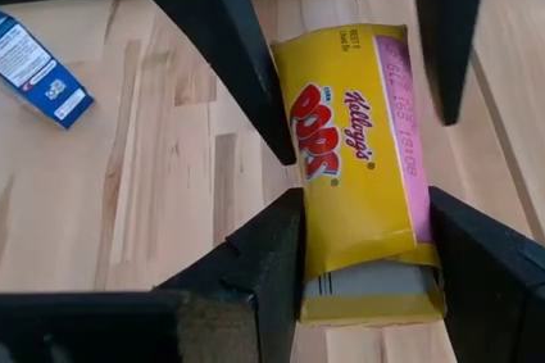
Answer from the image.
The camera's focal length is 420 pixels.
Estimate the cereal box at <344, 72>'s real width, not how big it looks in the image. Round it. About 0.03 metres across.
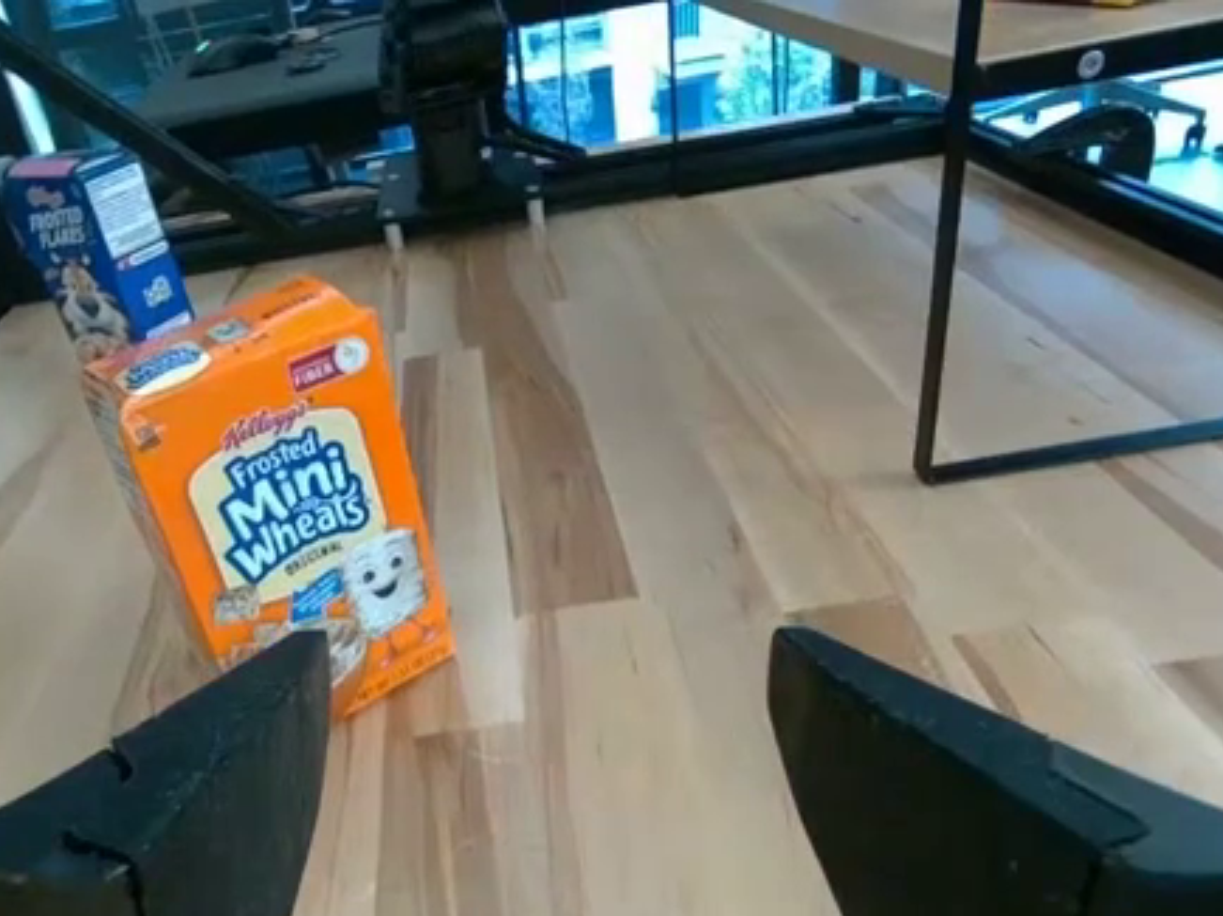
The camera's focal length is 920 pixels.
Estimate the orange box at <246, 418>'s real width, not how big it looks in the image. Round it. About 0.07 metres across.
